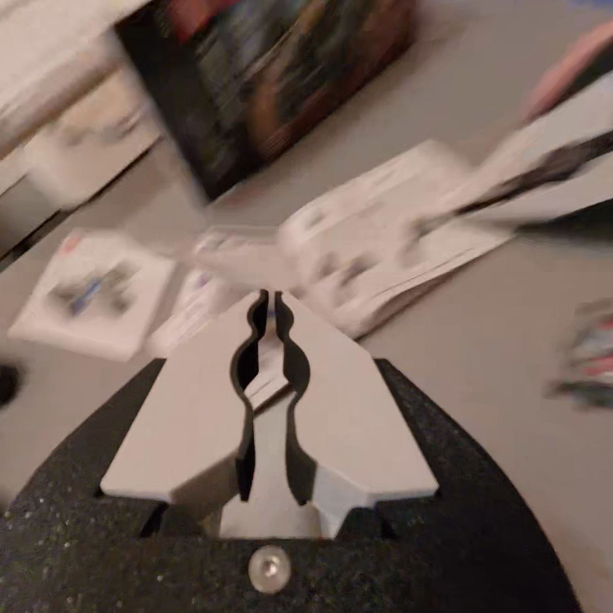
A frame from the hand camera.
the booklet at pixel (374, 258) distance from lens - 0.243 metres
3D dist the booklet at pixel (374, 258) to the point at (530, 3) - 0.302 metres
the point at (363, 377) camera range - 0.091 metres
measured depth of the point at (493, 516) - 0.061 metres
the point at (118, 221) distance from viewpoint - 0.329 metres
